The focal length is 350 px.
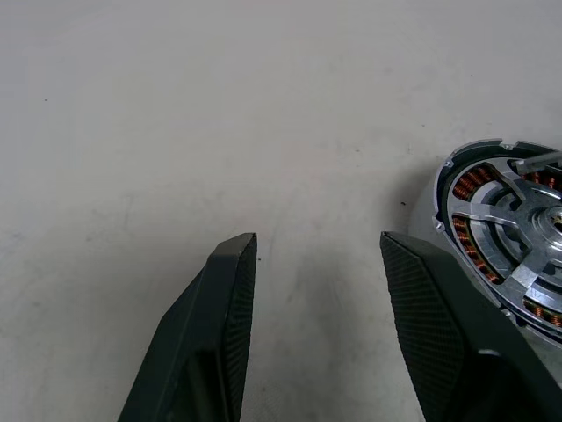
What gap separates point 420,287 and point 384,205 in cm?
8.4

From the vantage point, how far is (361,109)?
0.635 ft

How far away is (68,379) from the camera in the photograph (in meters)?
0.11

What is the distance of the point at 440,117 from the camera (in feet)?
0.64

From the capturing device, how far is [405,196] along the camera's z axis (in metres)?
0.16

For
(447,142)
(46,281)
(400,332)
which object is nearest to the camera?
(400,332)

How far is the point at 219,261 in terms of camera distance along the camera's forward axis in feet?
0.25

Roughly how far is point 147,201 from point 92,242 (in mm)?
27

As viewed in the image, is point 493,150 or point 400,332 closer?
point 400,332

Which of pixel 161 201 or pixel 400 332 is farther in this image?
pixel 161 201

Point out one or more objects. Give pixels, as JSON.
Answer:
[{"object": "beige worktop", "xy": [176, 131]}]

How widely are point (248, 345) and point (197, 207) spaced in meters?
0.08

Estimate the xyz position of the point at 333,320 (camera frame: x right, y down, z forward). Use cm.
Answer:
(1.8, 3.7, 11.8)

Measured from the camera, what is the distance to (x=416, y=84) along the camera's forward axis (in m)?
0.21

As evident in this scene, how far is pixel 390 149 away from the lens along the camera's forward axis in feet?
0.58

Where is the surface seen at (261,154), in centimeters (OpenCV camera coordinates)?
(-0.9, -2.8, 16.7)

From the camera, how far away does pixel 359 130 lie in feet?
0.60

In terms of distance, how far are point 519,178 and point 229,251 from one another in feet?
0.40
